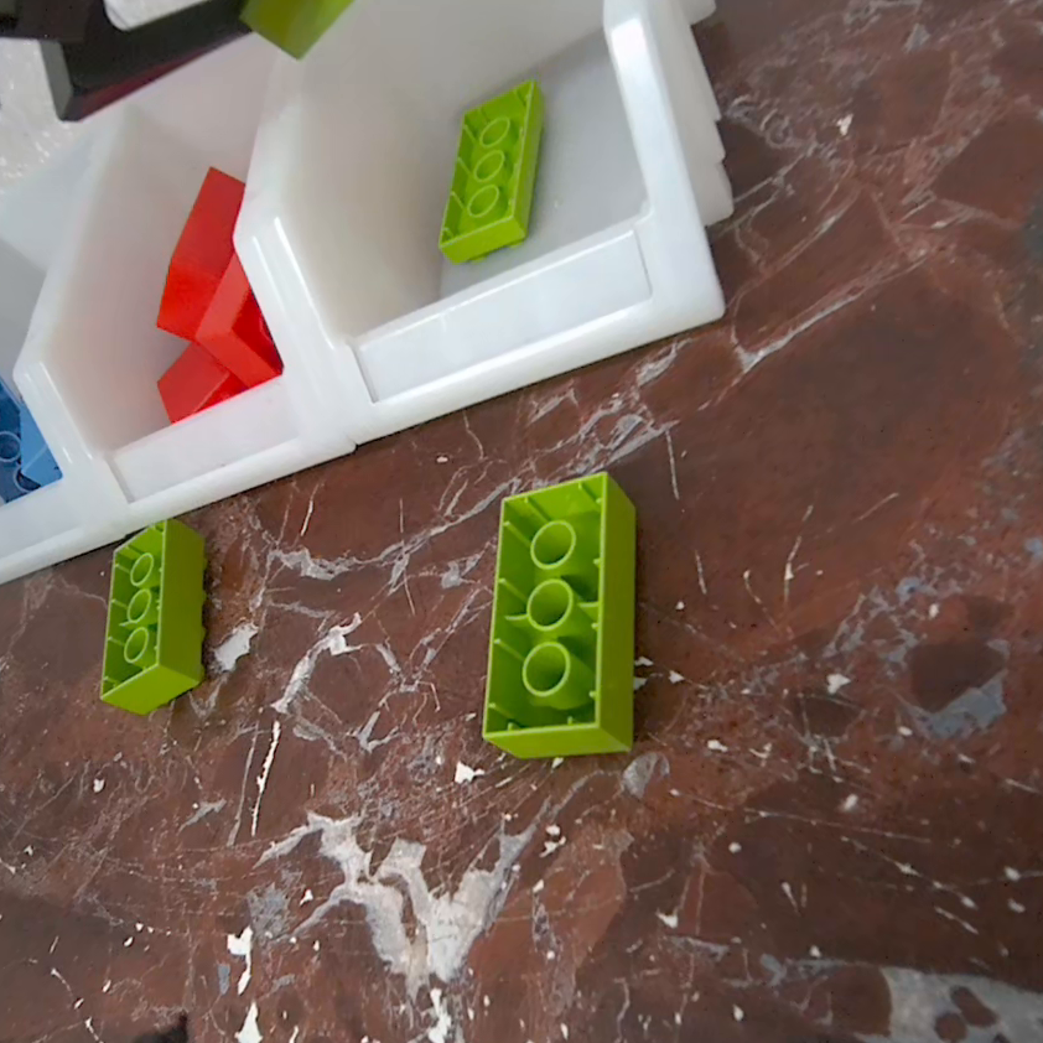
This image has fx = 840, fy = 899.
> Which of the green lego at pixel (560, 607) or the red lego at pixel (206, 245) has the larger y coordinate if y increases downward in the image?
The green lego
> Where would the green brick at pixel (156, 566) land, top or bottom, once the image is given a quarter-turn counterclockwise?
Bottom
> At a constant speed, which of the green brick at pixel (156, 566) or the green lego at pixel (560, 607) would the camera reach sooner if heading straight for it?
The green lego
> Measured horizontally, which is nearer the left border of the photo: the green brick at pixel (156, 566) or the green lego at pixel (560, 607)?
The green brick
> Dragging both straight at the camera, does the green brick at pixel (156, 566) reach it before the green lego at pixel (560, 607)?
No
> To slide the green lego at pixel (560, 607) horizontally in the image until it touches the red lego at pixel (206, 245), which way does the green lego at pixel (560, 607) move, right or left?
Left
